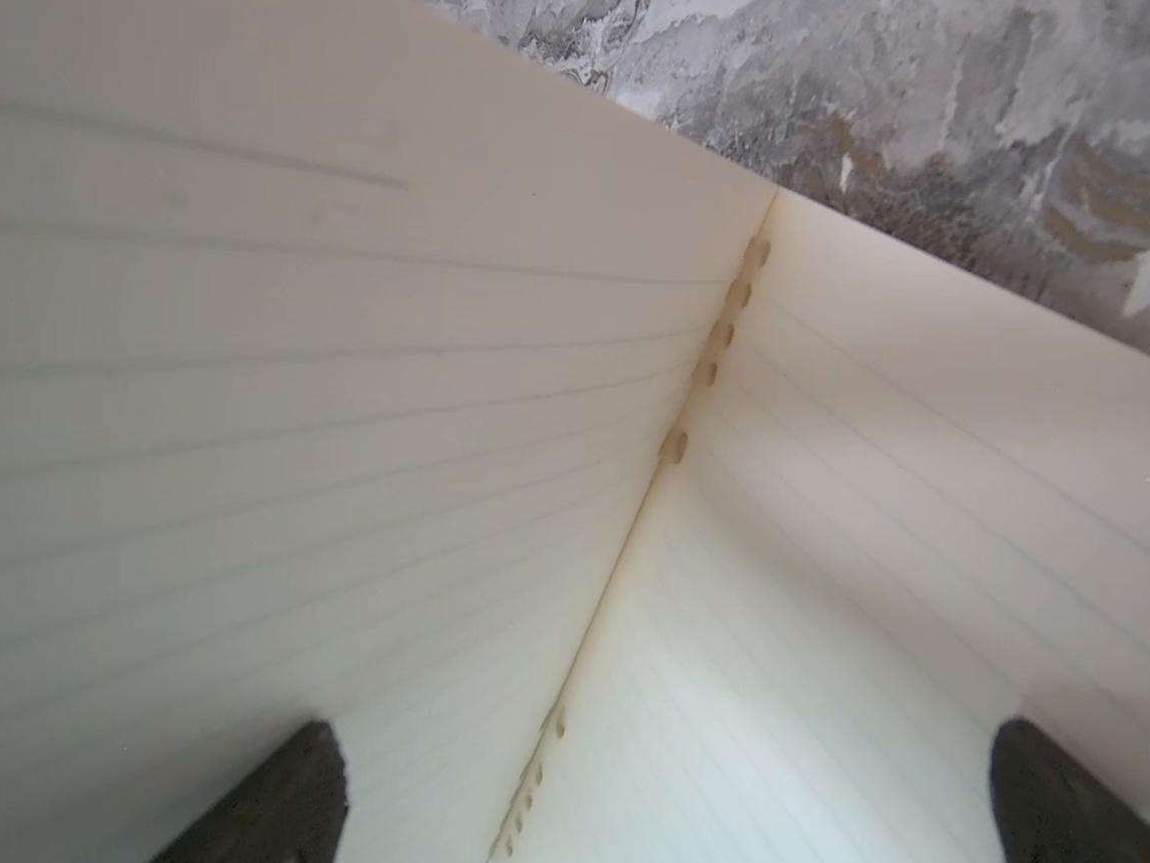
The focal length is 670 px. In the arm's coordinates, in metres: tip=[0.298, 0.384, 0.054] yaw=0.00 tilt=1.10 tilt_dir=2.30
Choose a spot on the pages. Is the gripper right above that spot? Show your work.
Pages: pixel (792, 619)
Where the gripper would land: (848, 730)
Offset right in the image: about -0.010 m
Offset up in the image: about 0.017 m
Image right, in the arm's axes = (cos(yaw), sin(yaw)) = (cos(0.00), sin(0.00)) = (1.000, 0.000)
Image up, in the arm's axes = (-sin(yaw), cos(yaw)) = (0.000, 1.000)
Move = offset right * image right + offset up * image up = -0.010 * (1.000, 0.000) + 0.017 * (0.000, 1.000) = (-0.010, 0.017) m
Goal = tip + move = (0.298, 0.384) + (-0.010, 0.017) = (0.288, 0.401) m
Distance to move = sqrt((-0.010)^2 + 0.017^2) = 0.01972 m
Lined up (within 0.02 m)? 0.01972 < 0.02, so yes
